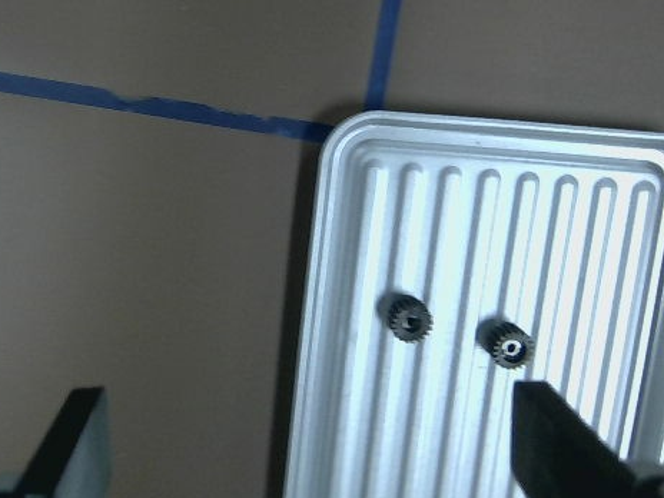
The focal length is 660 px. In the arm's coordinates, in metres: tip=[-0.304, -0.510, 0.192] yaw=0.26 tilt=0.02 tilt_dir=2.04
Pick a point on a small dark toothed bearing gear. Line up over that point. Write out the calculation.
Small dark toothed bearing gear: at (407, 316)
Spot straight below the gripper: (282, 244)
Error right in the image ≈ 0.064 m
Error up in the image ≈ -0.037 m
Image right, in the arm's axes = (cos(yaw), sin(yaw)) = (cos(0.26), sin(0.26)) = (0.966, 0.257)
Image up, in the arm's axes = (-sin(yaw), cos(yaw)) = (-0.257, 0.966)
Move = error right * image right + error up * image up = 0.064 * (0.966, 0.257) + (-0.037) * (-0.257, 0.966) = (0.071, -0.019) m
New position = tip + move = (-0.304, -0.510) + (0.071, -0.019) = (-0.233, -0.529) m
Length of the move = sqrt(0.071^2 + (-0.019)^2) = 0.073 m
Lined up to begin with (within 0.02 m)? 0.073 >= 0.02, so no
